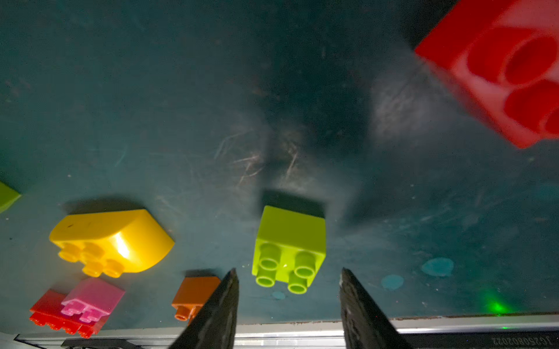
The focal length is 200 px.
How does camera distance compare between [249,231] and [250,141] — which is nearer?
[250,141]

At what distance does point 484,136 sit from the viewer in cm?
6.5

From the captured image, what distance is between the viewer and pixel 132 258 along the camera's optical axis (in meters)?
0.11

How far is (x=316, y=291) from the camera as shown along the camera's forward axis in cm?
14.5

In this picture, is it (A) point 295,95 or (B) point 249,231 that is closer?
(A) point 295,95

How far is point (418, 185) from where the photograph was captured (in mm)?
79

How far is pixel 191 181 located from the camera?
0.10 meters

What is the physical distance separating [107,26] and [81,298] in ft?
0.70

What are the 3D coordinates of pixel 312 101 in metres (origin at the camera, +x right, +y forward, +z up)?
(0.010, 0.066, 0.022)

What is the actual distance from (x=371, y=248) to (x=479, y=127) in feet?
0.23

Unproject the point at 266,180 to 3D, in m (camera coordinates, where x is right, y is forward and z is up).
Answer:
(-0.008, 0.088, -0.004)

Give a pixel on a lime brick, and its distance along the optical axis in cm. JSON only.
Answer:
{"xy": [290, 242], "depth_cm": 8.5}

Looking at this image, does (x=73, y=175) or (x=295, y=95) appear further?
(x=73, y=175)

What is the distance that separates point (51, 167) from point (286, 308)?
181 millimetres

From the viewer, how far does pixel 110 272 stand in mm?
118

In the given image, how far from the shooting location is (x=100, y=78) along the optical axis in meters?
0.07

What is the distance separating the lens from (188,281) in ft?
0.50

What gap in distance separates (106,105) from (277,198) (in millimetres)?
78
